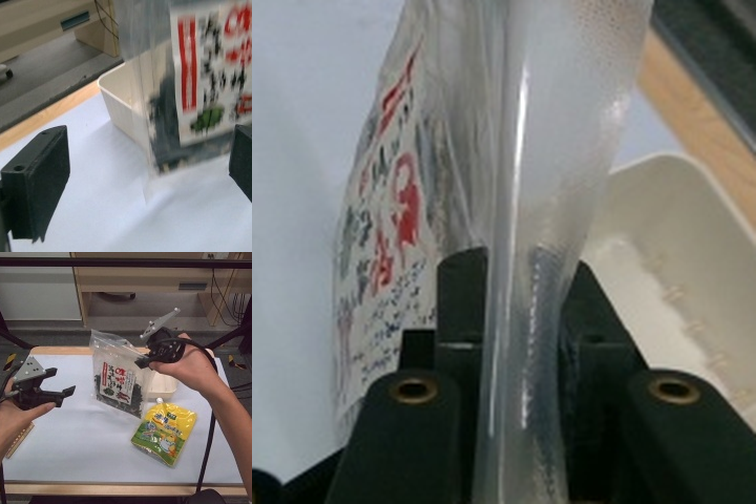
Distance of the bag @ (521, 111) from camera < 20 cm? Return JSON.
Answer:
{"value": true}
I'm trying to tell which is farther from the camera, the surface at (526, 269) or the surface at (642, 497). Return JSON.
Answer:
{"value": "surface at (526, 269)"}
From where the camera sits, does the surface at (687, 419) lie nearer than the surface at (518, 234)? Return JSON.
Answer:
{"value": true}
